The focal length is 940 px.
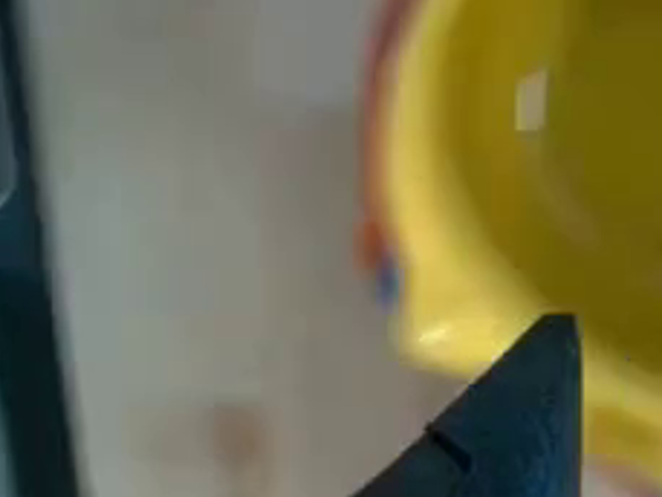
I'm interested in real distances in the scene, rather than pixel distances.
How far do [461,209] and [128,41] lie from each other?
10.2 centimetres

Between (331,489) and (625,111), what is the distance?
11.6 centimetres

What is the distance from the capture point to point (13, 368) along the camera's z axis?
0.799 ft

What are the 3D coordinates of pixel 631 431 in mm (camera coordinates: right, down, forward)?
(37, 23, 114)

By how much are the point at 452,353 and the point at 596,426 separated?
20 mm

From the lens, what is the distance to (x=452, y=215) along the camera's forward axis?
0.387 feet

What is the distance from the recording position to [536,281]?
13.0 cm

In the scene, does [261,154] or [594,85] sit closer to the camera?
[594,85]

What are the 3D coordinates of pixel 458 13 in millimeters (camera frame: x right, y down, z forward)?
(14, -27, 105)

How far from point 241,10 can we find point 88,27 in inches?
1.37

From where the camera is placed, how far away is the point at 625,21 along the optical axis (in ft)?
0.457

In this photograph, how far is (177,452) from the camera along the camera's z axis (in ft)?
0.762

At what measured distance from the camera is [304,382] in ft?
0.690

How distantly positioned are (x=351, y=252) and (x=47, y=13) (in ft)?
0.257

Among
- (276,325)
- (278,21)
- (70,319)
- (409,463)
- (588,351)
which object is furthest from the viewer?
(70,319)

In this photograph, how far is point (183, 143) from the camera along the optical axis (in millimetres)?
202

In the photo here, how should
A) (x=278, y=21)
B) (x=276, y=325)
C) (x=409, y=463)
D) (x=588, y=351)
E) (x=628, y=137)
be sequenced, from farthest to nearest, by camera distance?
(x=276, y=325) → (x=278, y=21) → (x=628, y=137) → (x=588, y=351) → (x=409, y=463)

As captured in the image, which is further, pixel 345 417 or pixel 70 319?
pixel 70 319

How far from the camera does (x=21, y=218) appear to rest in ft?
0.734

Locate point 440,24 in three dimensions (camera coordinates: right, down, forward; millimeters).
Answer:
(12, -25, 104)

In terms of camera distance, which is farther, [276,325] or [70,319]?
[70,319]

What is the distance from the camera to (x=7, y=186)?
209 mm

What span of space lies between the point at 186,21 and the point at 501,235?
0.091 m
